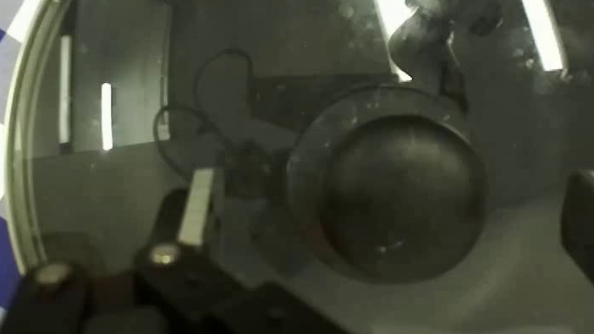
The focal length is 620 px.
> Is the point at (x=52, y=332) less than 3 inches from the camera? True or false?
False.
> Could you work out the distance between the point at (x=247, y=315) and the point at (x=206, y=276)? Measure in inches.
0.8 inches.
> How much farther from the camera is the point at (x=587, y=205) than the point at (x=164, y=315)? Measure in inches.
1.8 inches.
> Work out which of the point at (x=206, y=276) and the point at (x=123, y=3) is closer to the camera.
The point at (x=206, y=276).
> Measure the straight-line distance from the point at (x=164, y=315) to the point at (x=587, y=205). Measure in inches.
4.1 inches.
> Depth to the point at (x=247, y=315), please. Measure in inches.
3.7 inches.
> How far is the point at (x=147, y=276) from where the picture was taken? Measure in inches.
4.4 inches.
